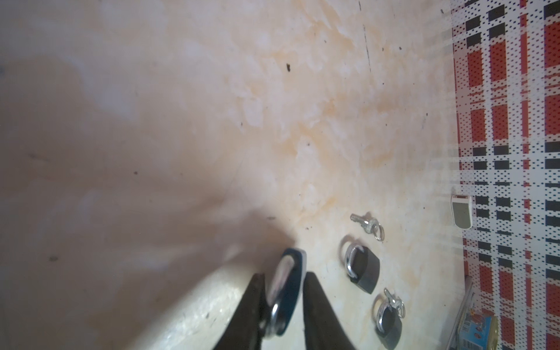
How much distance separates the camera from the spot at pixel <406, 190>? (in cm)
About 25.6 centimeters.
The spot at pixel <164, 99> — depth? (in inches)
About 3.6 inches.
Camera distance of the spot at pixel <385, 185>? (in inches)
About 8.7 inches.
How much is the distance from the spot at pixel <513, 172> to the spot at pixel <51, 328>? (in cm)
About 66.7 centimeters.
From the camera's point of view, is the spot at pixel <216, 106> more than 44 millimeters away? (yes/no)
Yes.
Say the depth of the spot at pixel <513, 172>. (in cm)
About 41.7 centimeters.
